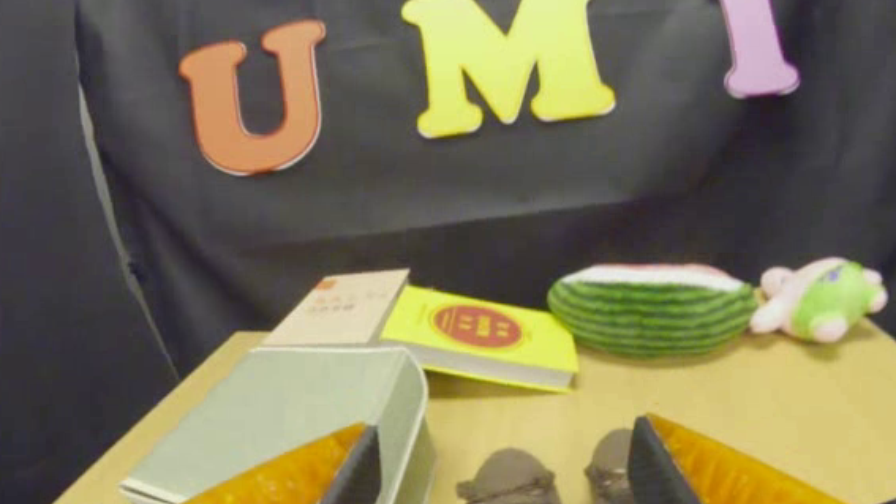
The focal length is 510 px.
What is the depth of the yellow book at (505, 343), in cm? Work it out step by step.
Physical size ≈ 27.0 cm
Endpoints: (386, 321), (575, 357)
Size in pixels = √((575 - 386)² + (357 - 321)²) = 192 px
Depth = focal length · physical size / size in pixels = 510 · 27.0 / 192 = 71.7 cm
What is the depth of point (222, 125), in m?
0.895
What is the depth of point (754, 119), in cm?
84.7
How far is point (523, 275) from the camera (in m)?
0.937
